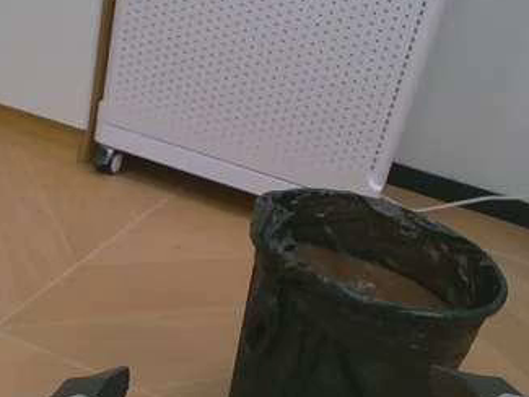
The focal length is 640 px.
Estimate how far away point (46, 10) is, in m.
1.188
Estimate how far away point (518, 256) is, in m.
1.378
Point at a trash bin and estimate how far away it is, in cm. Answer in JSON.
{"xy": [363, 321], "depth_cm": 49.2}
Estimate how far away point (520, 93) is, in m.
1.462
